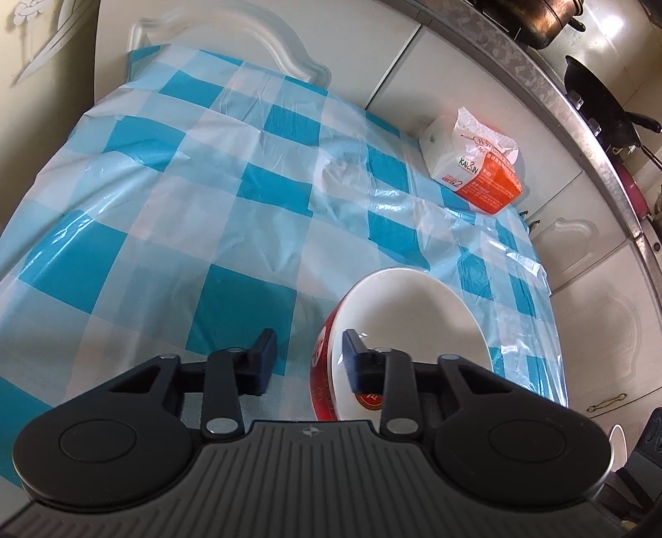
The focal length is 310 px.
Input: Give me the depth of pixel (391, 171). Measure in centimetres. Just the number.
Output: 30.5
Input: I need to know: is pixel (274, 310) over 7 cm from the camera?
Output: yes
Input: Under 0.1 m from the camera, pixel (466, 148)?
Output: no
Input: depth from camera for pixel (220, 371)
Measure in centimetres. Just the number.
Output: 8.4
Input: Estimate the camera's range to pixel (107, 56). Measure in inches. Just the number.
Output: 10.6
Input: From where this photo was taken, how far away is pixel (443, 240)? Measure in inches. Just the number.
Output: 11.2
